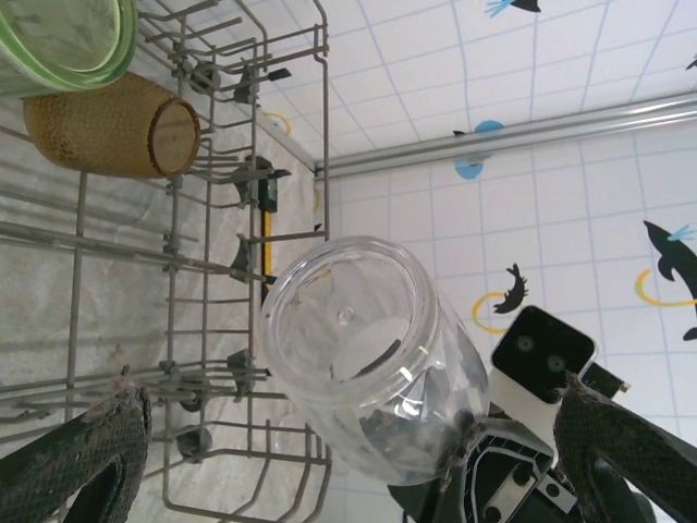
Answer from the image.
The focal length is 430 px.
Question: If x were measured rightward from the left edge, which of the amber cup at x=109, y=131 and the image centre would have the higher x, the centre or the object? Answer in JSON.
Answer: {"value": "the centre"}

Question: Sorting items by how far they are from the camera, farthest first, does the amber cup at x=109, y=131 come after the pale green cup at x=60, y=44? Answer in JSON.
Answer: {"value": "no"}

